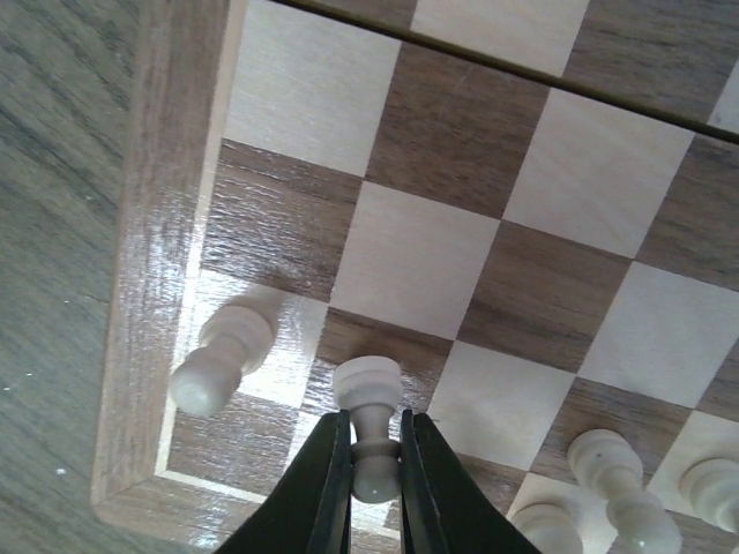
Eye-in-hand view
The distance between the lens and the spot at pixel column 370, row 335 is 10.6 cm.
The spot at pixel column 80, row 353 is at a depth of 14.1 cm.
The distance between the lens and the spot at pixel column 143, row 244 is 10.2 cm.
